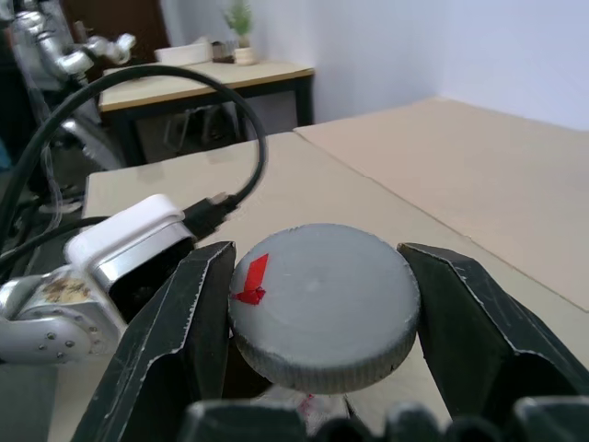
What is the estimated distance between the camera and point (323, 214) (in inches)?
17.92

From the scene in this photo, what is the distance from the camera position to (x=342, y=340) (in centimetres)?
7.6

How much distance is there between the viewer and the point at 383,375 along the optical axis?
0.254ft

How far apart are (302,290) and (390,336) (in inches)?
0.88

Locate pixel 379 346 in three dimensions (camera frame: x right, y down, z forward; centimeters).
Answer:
(1.9, 2.6, 7.5)

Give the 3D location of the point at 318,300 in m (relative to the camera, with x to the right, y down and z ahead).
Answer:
(0.007, 0.019, 0.084)

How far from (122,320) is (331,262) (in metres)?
0.092

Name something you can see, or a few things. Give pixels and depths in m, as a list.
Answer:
- lid (322, 305): 0.083 m

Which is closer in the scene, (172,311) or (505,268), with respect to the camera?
(172,311)

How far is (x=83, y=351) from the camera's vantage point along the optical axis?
0.219 meters

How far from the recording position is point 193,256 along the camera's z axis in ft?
0.282

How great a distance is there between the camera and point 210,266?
0.259 feet

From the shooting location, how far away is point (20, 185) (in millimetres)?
150

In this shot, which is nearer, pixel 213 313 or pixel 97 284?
pixel 213 313

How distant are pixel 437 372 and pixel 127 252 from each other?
0.104 m

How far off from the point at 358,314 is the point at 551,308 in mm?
296

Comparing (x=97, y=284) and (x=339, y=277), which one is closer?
(x=339, y=277)

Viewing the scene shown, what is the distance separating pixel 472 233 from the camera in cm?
39.4
